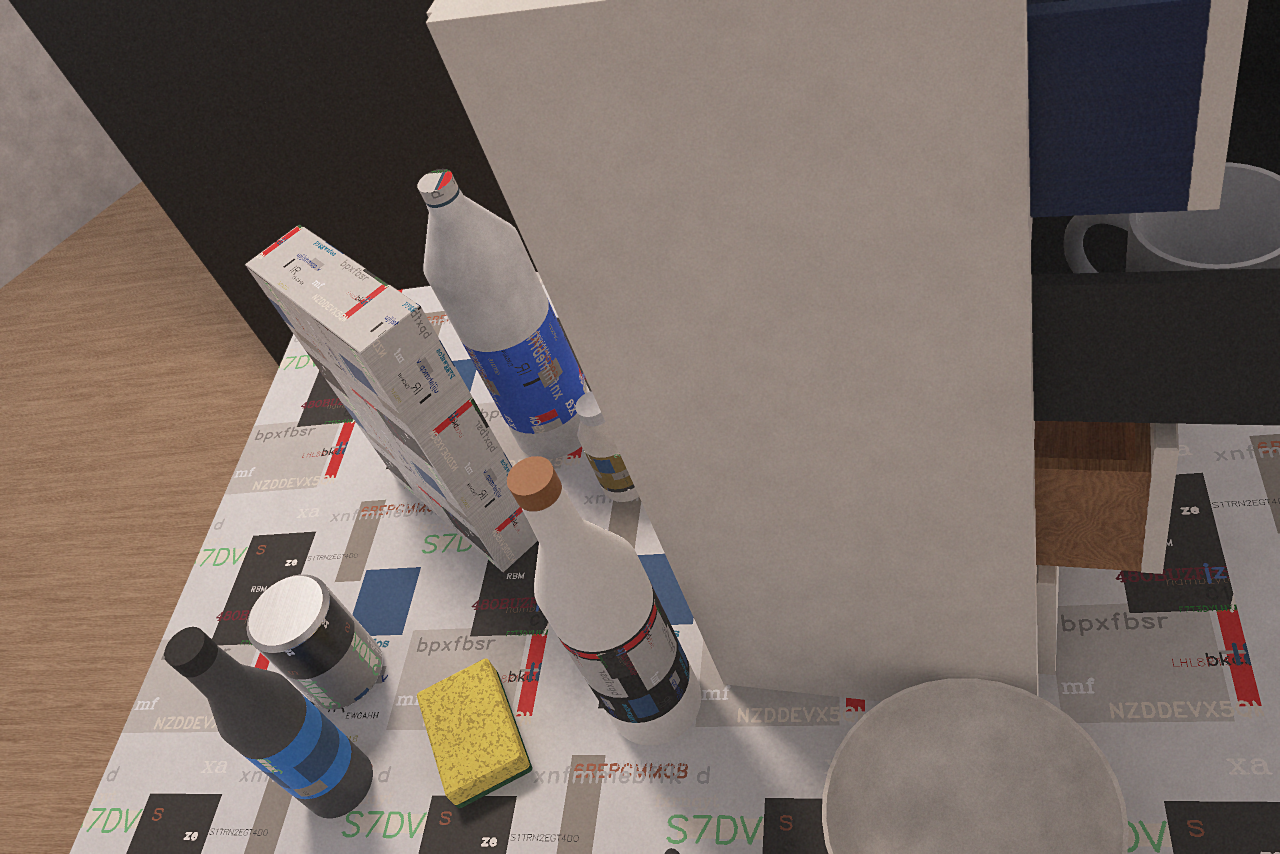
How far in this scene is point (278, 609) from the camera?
0.929 metres

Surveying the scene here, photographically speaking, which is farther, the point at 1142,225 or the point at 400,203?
the point at 400,203

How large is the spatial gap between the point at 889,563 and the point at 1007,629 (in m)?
0.098

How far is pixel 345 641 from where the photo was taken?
0.943 m

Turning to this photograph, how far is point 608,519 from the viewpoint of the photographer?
1040mm

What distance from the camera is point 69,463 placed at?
2515mm

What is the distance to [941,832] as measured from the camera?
0.777 metres

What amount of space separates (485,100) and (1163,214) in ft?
1.168

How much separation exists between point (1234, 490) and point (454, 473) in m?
0.626

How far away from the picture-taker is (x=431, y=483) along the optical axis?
98.9cm

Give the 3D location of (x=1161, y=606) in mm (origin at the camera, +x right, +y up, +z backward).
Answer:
(391, -135, -843)

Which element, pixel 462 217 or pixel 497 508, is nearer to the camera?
pixel 462 217

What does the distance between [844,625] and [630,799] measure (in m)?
0.224

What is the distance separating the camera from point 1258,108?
0.715 meters

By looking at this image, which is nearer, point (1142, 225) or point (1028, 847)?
point (1142, 225)

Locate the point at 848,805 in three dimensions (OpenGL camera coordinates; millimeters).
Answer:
(145, -262, -780)

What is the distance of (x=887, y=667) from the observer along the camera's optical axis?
0.810m
